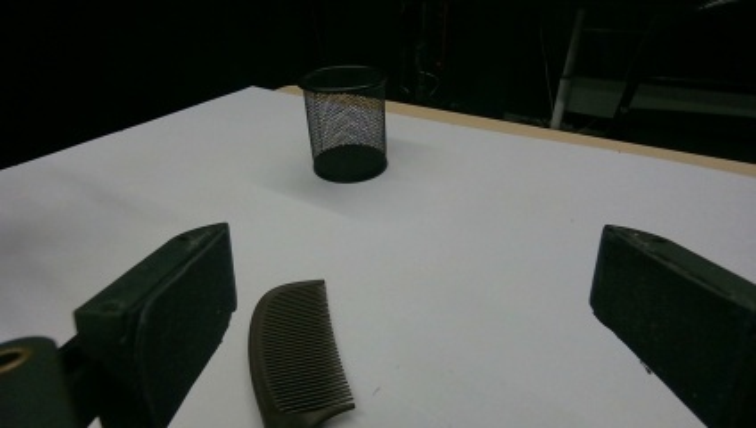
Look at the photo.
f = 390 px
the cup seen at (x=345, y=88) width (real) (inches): 2.9
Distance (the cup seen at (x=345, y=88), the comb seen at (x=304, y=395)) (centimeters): 25.4
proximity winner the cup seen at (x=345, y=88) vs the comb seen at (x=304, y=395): comb
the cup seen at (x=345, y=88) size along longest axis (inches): 5.0
